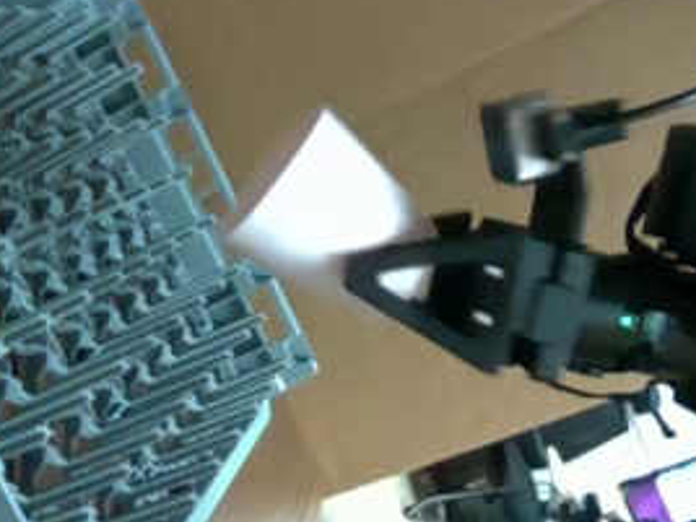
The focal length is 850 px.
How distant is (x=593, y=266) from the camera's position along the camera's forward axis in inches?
14.78

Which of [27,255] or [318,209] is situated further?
[27,255]

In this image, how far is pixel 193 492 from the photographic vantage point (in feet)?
2.273

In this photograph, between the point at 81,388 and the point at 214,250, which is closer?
the point at 81,388

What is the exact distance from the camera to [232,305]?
0.870 meters

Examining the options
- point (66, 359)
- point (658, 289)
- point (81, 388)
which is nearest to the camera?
point (658, 289)

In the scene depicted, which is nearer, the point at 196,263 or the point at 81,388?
the point at 81,388

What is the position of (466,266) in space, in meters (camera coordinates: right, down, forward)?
(0.051, 0.002, 0.371)

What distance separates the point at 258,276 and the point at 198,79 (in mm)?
248

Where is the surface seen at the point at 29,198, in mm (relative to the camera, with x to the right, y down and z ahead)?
(-259, -51, 673)

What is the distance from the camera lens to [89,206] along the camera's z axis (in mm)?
631

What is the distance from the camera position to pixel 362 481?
1.070m

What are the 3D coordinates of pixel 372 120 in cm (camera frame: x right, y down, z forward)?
(2.5, -15.3, 92.8)

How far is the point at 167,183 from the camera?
79.3cm

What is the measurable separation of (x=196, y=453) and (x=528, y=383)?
42.7 centimetres

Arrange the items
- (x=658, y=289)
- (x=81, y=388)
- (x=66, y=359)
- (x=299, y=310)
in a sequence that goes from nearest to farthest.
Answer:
1. (x=658, y=289)
2. (x=81, y=388)
3. (x=66, y=359)
4. (x=299, y=310)

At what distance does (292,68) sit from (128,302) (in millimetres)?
339

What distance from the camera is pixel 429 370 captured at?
1.007 m

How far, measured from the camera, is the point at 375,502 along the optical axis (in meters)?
3.014

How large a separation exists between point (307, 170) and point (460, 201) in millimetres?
601

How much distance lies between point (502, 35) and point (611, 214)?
220mm

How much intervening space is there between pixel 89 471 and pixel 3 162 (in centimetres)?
23.7

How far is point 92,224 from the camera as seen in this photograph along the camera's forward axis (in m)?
0.735
